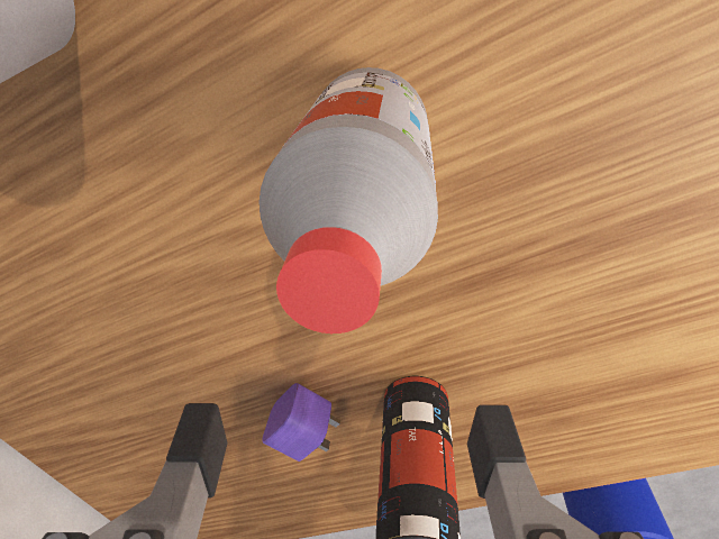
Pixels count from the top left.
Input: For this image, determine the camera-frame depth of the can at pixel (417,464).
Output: 0.303 metres
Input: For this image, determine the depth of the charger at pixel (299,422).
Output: 0.359 metres
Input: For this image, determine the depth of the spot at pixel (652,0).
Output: 0.222 metres
